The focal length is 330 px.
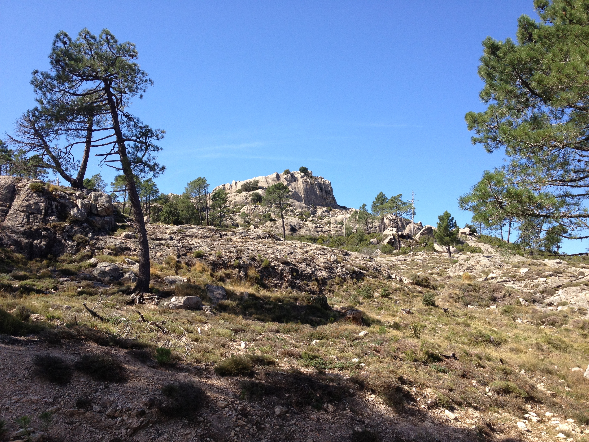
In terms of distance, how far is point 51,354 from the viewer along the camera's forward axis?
6.60 m

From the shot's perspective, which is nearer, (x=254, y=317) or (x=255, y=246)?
(x=254, y=317)

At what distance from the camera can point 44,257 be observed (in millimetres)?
15109

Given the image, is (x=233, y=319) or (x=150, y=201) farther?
(x=150, y=201)

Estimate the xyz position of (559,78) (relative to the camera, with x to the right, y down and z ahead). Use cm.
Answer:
(643, -345, 810)

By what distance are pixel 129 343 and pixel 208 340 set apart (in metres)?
2.11

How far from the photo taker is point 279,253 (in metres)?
21.0

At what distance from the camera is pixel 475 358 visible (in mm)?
10586

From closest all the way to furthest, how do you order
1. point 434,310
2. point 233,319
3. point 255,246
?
1. point 233,319
2. point 434,310
3. point 255,246

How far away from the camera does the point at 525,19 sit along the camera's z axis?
1044 centimetres

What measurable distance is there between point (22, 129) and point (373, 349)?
17.0 m

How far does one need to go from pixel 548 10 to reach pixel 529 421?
36.9 ft

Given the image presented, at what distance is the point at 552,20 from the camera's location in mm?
10000

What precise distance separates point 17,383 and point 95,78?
13.0m

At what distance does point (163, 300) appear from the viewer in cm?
1274

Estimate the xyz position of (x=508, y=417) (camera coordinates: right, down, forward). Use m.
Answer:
(4.70, 4.31, 7.34)

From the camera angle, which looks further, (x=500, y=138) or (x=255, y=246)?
(x=255, y=246)

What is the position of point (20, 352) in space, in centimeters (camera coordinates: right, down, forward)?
(-527, 253, 642)

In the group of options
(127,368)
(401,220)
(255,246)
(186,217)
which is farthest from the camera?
(401,220)

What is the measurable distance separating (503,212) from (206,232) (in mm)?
19056

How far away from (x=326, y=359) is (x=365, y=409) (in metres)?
2.65

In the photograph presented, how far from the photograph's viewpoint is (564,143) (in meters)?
8.30

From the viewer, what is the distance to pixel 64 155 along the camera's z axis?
14664 mm
